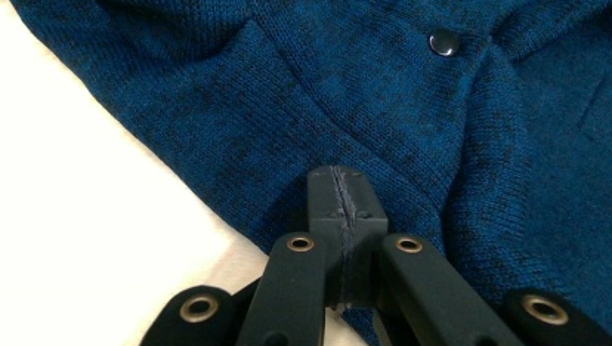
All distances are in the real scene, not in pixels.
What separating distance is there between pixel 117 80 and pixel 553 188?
0.170 m

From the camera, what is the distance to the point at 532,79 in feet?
0.414

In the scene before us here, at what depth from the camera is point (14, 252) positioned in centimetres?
10.6

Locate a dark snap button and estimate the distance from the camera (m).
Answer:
(444, 42), 0.128 m

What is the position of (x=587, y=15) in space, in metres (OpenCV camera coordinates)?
(0.120, -0.067, 0.136)

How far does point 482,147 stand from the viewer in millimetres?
105

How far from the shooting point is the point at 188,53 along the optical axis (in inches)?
5.00

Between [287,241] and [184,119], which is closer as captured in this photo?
[287,241]

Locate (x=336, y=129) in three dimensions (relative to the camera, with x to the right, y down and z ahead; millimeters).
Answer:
(10, -14, 103)

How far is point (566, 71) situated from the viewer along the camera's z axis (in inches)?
5.42

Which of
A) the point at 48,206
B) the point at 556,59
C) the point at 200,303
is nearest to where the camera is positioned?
the point at 200,303

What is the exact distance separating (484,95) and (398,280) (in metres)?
0.088

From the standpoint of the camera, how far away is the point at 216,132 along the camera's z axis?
0.120 metres

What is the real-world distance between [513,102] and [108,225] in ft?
0.490

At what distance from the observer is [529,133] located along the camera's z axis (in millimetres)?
114

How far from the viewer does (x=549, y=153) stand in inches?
4.83

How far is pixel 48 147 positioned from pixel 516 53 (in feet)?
0.611

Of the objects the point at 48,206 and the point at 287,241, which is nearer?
the point at 287,241
